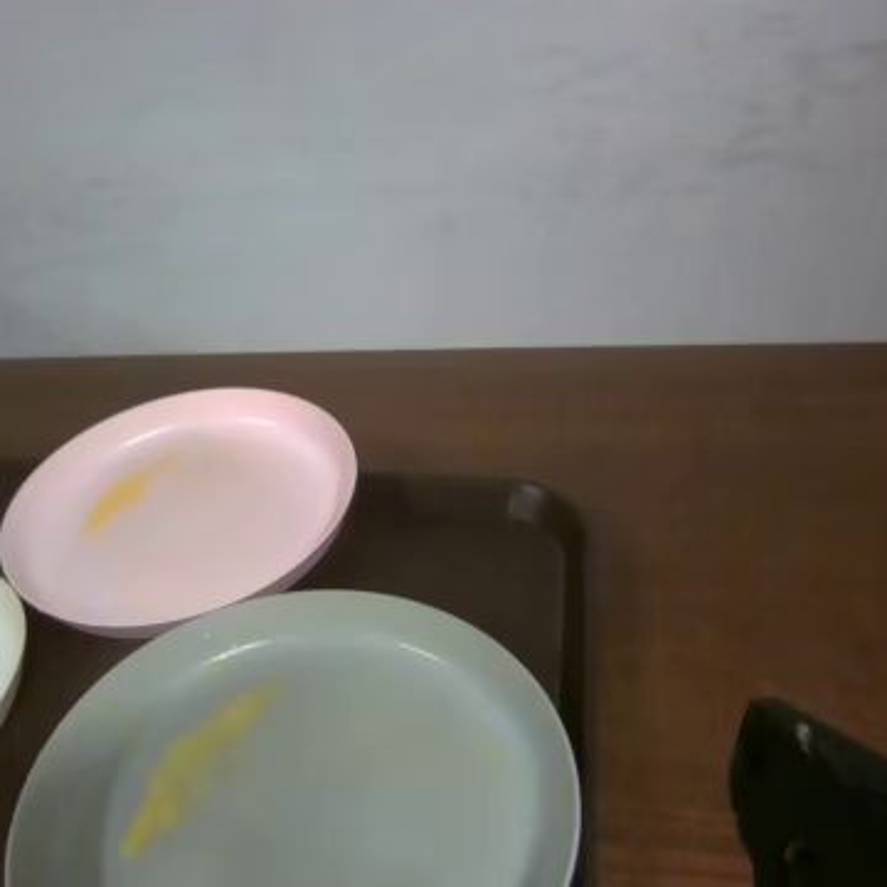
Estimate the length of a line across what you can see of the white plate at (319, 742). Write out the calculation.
Actual span ≈ 18.5 cm
Opposite edges: (50, 739), (565, 739)
Span in the image = 565 - 50 = 515 px
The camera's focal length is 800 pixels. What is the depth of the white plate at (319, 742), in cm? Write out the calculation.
Depth = focal length × actual span / span in the image = 800 × 18.5 / 515 = 28.7 cm
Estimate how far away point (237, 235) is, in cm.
61.4
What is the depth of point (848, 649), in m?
0.319
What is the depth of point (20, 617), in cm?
35.0
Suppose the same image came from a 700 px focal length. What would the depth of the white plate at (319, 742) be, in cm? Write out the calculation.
Depth = focal length × actual span / span in the image = 700 × 18.5 / 515 = 25.1 cm
